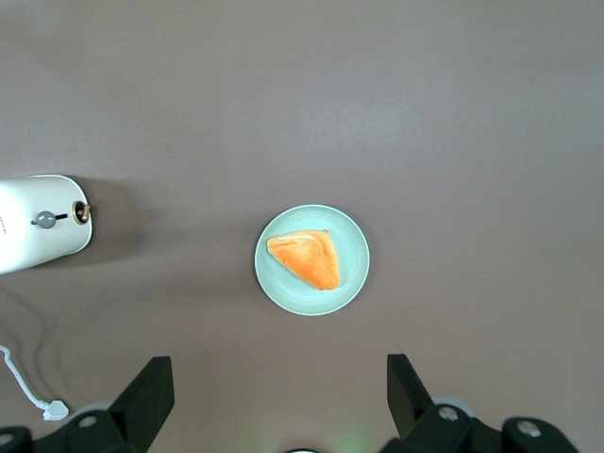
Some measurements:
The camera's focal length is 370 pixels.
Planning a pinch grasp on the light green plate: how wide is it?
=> 7.9 inches
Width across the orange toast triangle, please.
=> 4.1 inches
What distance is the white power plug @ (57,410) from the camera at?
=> 26.5 inches
